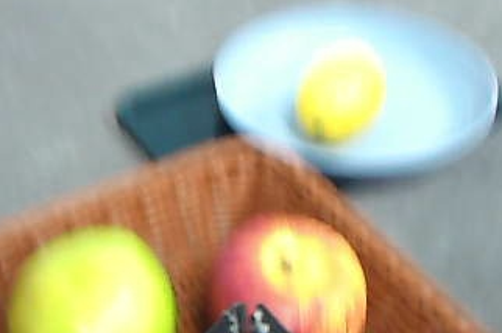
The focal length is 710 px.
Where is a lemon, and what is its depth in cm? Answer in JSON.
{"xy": [342, 91], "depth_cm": 46.5}
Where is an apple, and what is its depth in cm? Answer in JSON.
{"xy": [290, 263], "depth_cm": 31.4}
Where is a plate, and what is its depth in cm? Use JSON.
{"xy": [440, 111], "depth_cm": 52.6}
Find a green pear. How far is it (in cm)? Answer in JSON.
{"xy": [92, 310], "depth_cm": 29.2}
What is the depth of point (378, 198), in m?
0.464
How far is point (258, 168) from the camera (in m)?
0.399
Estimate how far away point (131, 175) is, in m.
0.480
